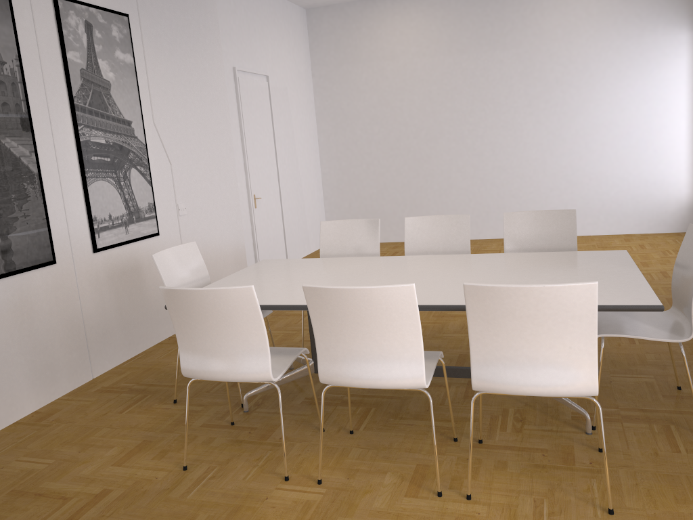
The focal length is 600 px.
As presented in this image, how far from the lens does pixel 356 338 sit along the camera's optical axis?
250 cm

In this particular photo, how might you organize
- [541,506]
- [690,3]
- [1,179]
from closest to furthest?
[541,506] → [1,179] → [690,3]

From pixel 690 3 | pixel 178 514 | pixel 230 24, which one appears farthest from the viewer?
pixel 690 3

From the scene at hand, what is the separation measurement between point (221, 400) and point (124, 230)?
170cm

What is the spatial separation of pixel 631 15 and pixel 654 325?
19.5 ft

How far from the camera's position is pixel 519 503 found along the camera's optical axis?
7.93ft

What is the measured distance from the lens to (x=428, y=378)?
2591 millimetres

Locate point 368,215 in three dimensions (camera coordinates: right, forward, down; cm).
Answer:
(33, 908, -48)

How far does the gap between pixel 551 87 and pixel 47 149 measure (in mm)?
6338

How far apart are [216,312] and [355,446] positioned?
1.00 m

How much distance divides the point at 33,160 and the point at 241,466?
2390 mm

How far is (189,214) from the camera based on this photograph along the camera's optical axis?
5.51 m

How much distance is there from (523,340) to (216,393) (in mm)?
2226

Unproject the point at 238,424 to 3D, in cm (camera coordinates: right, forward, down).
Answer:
(-60, 335, 99)

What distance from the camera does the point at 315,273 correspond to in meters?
3.71

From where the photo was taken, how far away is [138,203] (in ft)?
15.7

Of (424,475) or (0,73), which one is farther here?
(0,73)

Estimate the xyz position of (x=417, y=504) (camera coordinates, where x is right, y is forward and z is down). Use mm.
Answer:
(292, 2475, 1058)

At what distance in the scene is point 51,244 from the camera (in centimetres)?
396

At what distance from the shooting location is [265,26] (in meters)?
7.51

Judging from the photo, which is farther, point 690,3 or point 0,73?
point 690,3

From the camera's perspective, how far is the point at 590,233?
320 inches

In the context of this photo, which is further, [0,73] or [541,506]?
[0,73]
